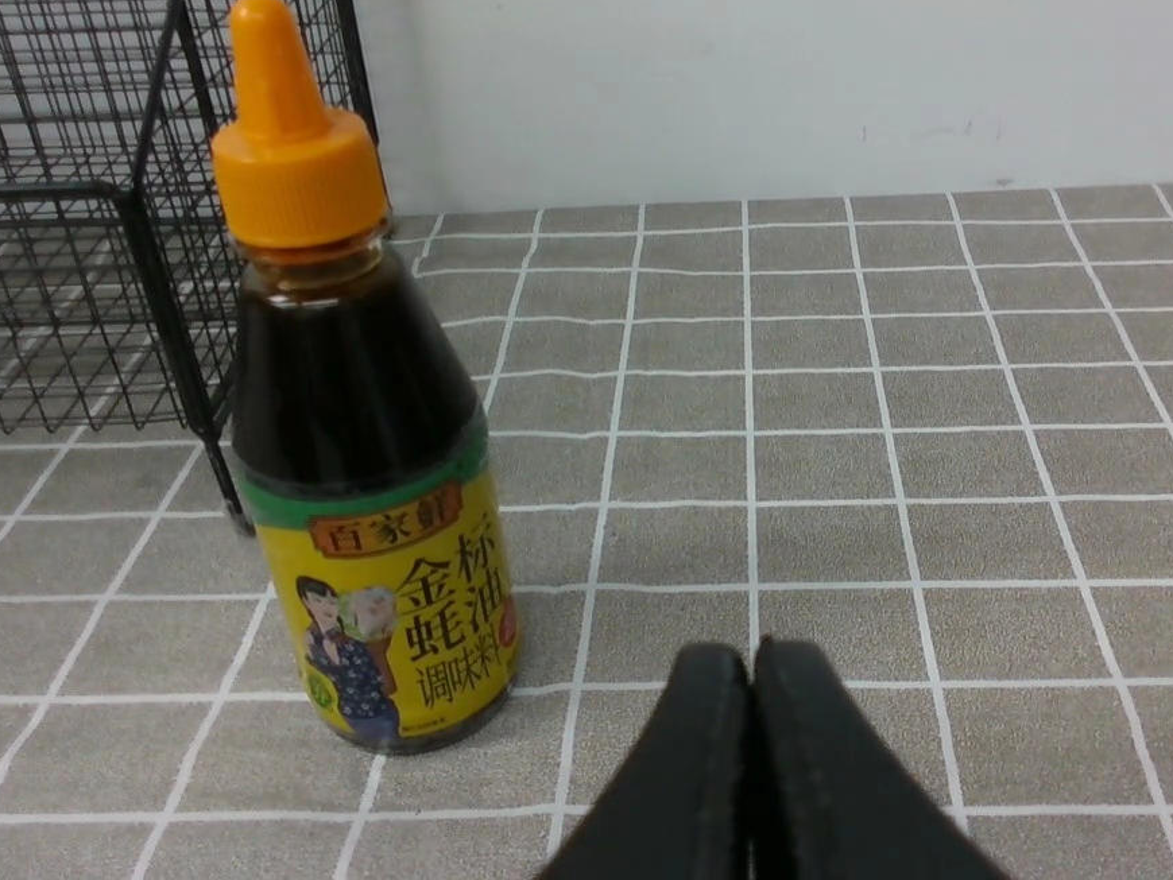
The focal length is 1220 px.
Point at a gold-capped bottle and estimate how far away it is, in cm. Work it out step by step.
Pixel: (363, 464)
Endpoints: (235, 392), (451, 348)
Span in the image = √((451 - 235)² + (392 - 348)²) = 220 px
Real span ≈ 4.7 cm
Depth = focal length × real span / span in the image = 1220 × 4.7 / 220 = 26.1 cm
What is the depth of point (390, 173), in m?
0.595
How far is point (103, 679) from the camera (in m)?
0.347
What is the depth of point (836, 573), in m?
0.372
